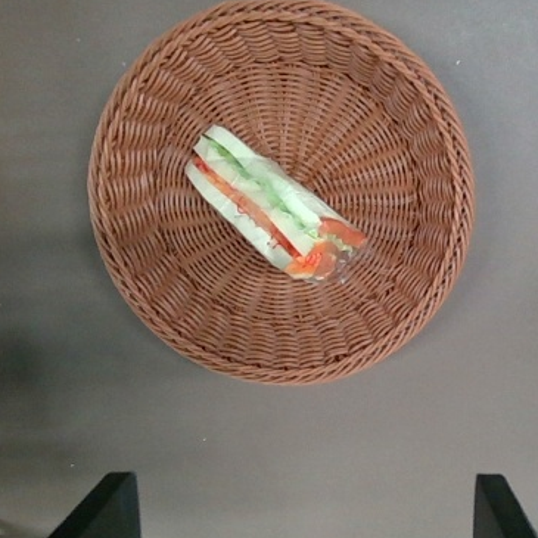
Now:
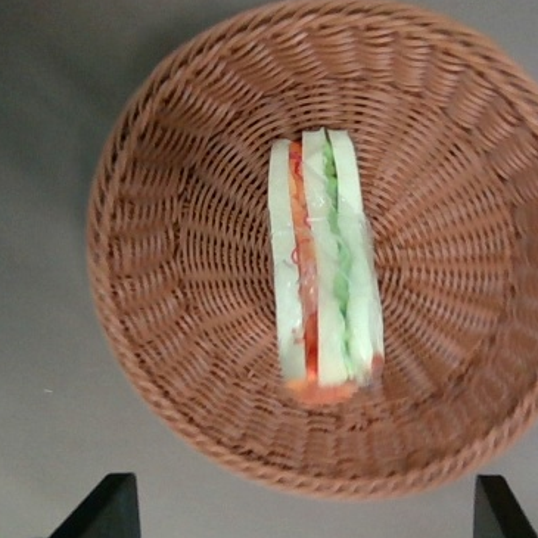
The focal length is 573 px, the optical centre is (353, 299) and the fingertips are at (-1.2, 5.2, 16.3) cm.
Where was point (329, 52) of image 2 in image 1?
[165, 90]
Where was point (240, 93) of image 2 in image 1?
[144, 160]
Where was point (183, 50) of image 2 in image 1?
[92, 162]
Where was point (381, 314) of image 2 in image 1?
[314, 197]
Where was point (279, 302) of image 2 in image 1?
[251, 239]
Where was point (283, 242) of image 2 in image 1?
[229, 209]
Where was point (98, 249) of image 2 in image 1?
[147, 315]
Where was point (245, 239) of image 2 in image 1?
[223, 240]
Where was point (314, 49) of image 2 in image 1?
[156, 97]
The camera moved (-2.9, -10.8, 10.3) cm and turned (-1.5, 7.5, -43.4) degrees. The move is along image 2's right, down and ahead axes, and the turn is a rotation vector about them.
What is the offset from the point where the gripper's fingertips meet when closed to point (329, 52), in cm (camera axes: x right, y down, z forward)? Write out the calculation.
Match in image 1: (165, 90)
Lens distortion: small
With the camera's turn undone = (165, 90) rotated by (1.5, -7.5, 43.4) degrees = (297, -36)
Parallax in y = -36 - 52 = -88 px
Pixels from centre = -36 - 299 = -335 px
Depth = (focal length · move down - pixels from centre · move ahead) / parallax = (573 · (-10.8) - (-335) · 10.3) / (-88) = (-6188.4 - (-3450.5)) / (-88) = -2737.9 / (-88) = 31.1 cm
Right of the camera = (x - centre x) · depth / focal length = (329 - 353) · 31.1 / 573 = -1.3 cm
Down from the camera = (y - centre y) · depth / focal length = (52 - 299) · 31.1 / 573 = -13.4 cm
From the fingertips = (right, down, depth) - fingertips = (-1.3, -13.4, 31.1) - (-1.2, 5.2, 16.3) = (-0.1, -18.6, 14.8) cm
Would the fingertips close on that exact spot? no
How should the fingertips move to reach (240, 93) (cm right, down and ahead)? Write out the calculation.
Match in image 1: (144, 160)
Lens distortion: small
With the camera's turn undone = (144, 160) rotated by (1.5, -7.5, 43.4) degrees = (230, 0)
Parallax in y = 0 - 93 = -93 px
Pixels from centre = 0 - 299 = -299 px
Depth = (focal length · move down - pixels from centre · move ahead) / parallax = (573 · (-10.8) - (-299) · 10.3) / (-93) = (-6188.4 - (-3079.7)) / (-93) = -3108.7 / (-93) = 33.4 cm
Right of the camera = (x - centre x) · depth / focal length = (240 - 353) · 33.4 / 573 = -6.6 cm
Down from the camera = (y - centre y) · depth / focal length = (93 - 299) · 33.4 / 573 = -12.0 cm
From the fingertips = (right, down, depth) - fingertips = (-6.6, -12.0, 33.4) - (-1.2, 5.2, 16.3) = (-5.4, -17.2, 17.1) cm
Would the fingertips close on that exact spot? no
